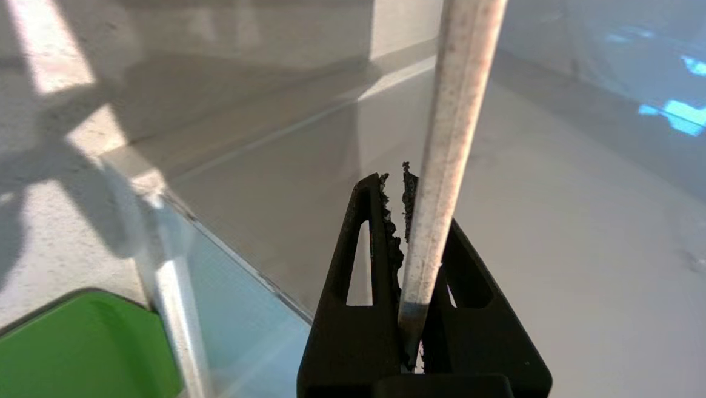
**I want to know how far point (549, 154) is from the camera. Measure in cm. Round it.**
44 centimeters from the camera.

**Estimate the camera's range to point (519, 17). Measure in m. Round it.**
Estimated at 0.66 meters.

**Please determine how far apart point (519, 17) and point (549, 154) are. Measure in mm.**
I get 349 millimeters.

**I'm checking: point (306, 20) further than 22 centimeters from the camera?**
Yep.

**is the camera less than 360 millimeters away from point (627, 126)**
Nope.

